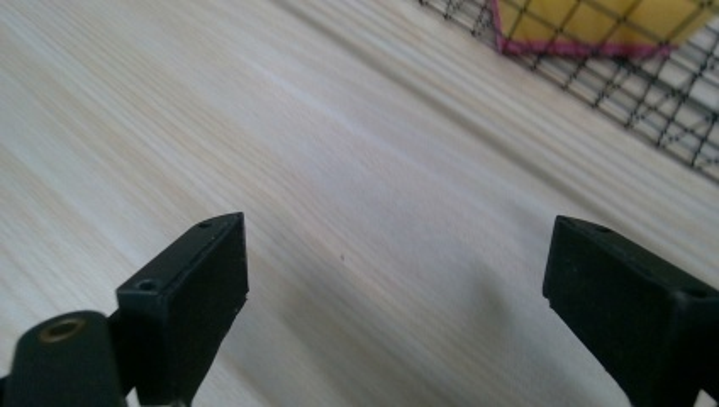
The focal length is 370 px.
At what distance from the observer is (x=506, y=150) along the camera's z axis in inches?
5.25

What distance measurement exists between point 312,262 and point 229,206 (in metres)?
0.035

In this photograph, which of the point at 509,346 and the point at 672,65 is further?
the point at 672,65

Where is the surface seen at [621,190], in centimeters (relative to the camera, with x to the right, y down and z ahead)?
(9.2, -0.4, 12.8)

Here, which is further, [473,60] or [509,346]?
[473,60]

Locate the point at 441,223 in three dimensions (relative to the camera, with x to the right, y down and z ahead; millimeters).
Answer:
(28, 7, 125)

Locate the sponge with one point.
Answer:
[594, 21]

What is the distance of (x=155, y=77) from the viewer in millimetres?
145

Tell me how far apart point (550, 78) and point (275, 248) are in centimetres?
12.2

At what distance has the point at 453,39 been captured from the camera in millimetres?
150

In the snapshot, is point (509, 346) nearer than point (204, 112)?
Yes

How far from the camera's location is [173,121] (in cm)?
13.8

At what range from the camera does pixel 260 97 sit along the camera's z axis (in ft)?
0.464

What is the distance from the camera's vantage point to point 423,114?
138mm

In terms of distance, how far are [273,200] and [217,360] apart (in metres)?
0.053

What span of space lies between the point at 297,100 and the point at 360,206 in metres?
0.049

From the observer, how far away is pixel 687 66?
15.1cm

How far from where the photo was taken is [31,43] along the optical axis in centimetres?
15.1
